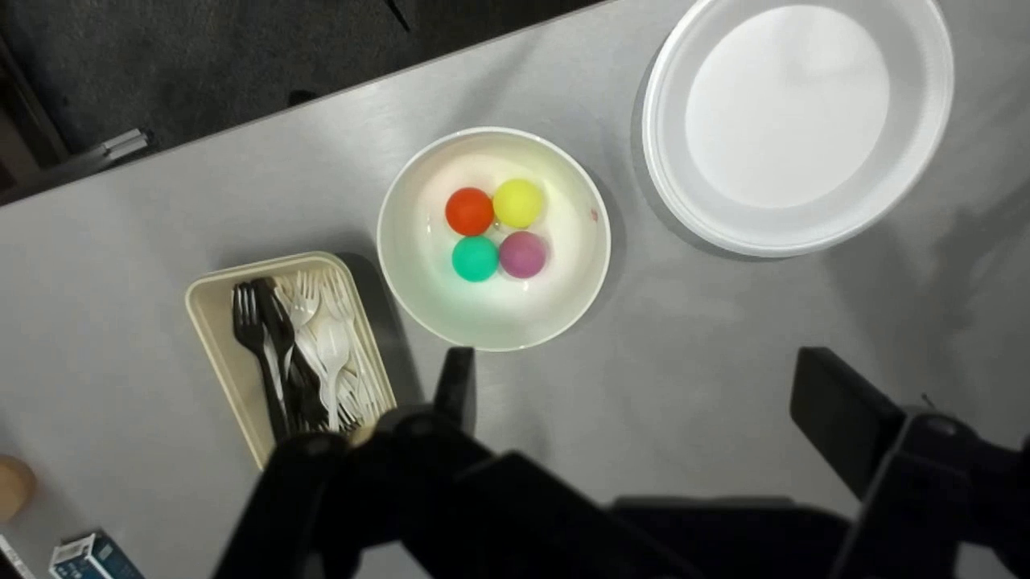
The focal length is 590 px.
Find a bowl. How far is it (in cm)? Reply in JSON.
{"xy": [516, 318], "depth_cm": 50.0}
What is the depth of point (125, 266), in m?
0.550
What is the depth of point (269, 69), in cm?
120.1
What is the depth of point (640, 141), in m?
0.484
